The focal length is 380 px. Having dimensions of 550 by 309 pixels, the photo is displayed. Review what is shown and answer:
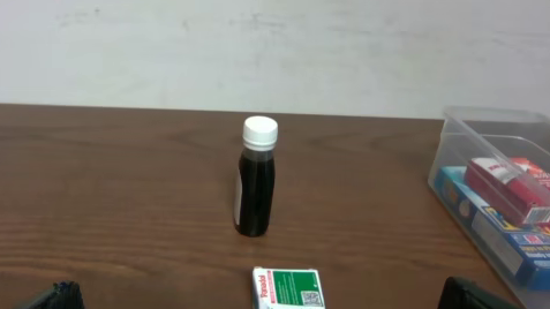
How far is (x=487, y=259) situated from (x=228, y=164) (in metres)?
0.302

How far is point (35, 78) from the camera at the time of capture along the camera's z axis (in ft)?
1.815

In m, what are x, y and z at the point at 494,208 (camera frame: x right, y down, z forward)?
(0.220, 0.054, 0.387)

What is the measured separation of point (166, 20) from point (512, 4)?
1.716 feet

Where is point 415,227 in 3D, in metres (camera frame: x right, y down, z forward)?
(0.150, 0.079, 0.409)

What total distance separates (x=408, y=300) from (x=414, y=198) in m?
0.164

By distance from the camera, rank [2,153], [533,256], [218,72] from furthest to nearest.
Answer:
1. [218,72]
2. [2,153]
3. [533,256]

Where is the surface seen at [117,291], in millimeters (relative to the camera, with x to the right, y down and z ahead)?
(-127, 110, 290)

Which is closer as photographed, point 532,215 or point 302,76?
point 532,215

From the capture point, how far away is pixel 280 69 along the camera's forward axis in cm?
59.8

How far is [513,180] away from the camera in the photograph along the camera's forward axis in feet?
1.173

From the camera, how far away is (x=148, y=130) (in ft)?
1.764

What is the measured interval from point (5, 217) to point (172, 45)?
326mm

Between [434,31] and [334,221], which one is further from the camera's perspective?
[434,31]

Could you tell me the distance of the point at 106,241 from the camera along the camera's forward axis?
0.337 metres

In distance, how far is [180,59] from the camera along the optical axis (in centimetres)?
56.8

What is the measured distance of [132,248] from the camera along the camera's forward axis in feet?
1.091

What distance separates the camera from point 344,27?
22.76 inches

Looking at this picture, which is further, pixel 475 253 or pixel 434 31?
pixel 434 31

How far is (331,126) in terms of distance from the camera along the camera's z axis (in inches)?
24.18

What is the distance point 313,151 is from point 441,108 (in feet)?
0.935

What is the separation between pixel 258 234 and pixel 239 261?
39 millimetres

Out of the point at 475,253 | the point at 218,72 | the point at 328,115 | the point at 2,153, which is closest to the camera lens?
the point at 475,253
